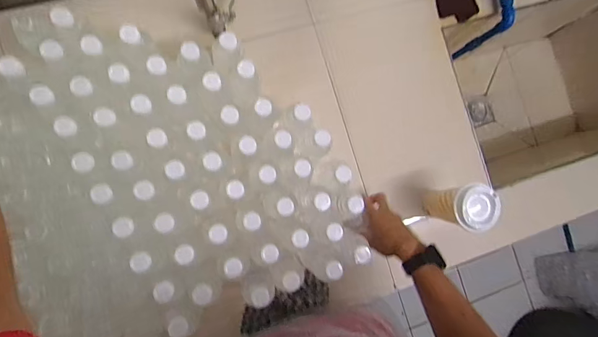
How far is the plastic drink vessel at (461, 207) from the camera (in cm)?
69.8
